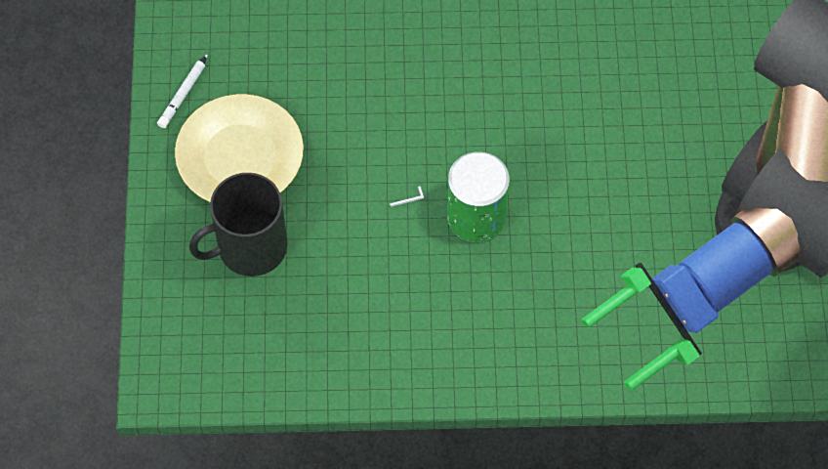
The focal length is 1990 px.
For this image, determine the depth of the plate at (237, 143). 2.55 m
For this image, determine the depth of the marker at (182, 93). 2.58 m
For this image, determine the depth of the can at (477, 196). 2.40 m
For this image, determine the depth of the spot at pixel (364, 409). 2.40 m
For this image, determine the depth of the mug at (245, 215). 2.51 m
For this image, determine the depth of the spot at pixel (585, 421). 2.41 m
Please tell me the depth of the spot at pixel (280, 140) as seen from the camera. 2.55 m
